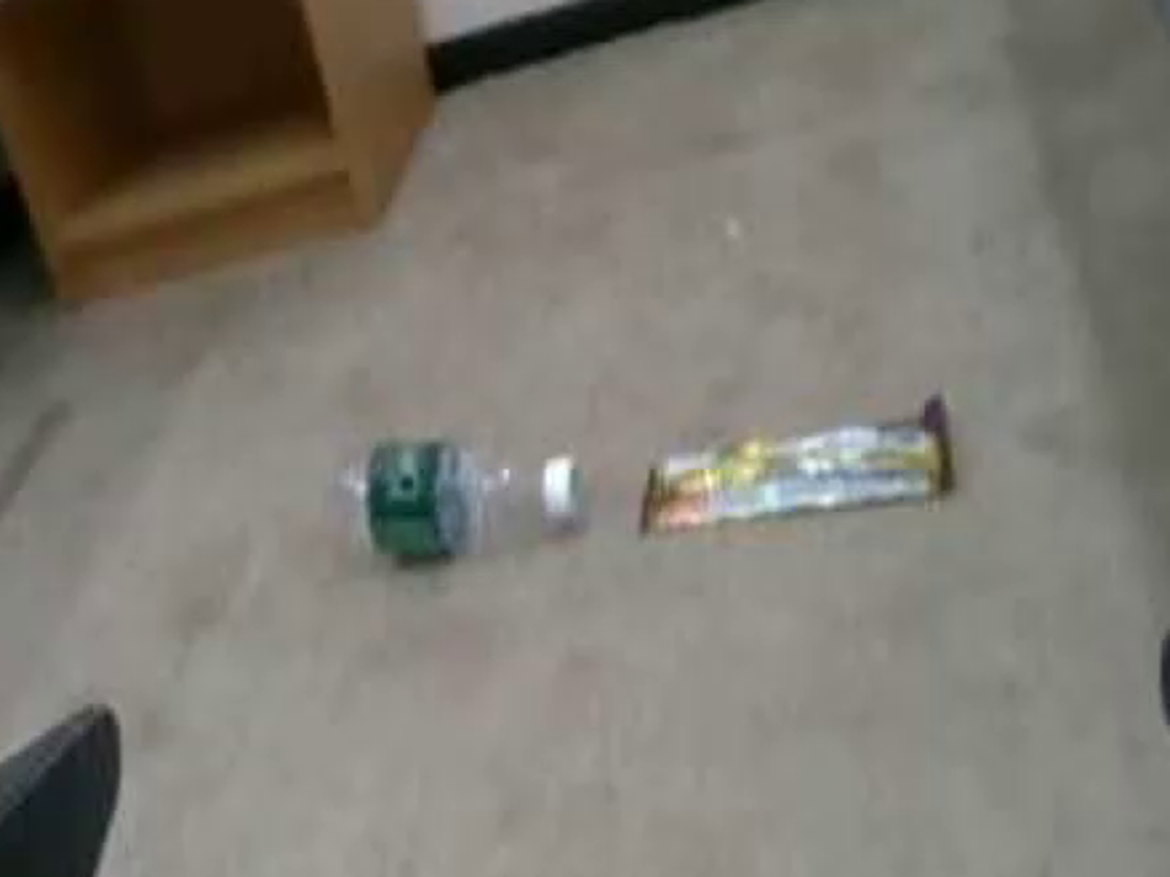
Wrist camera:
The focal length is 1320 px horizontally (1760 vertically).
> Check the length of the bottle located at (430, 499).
6.5 inches
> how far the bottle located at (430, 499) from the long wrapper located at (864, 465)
11.6 inches
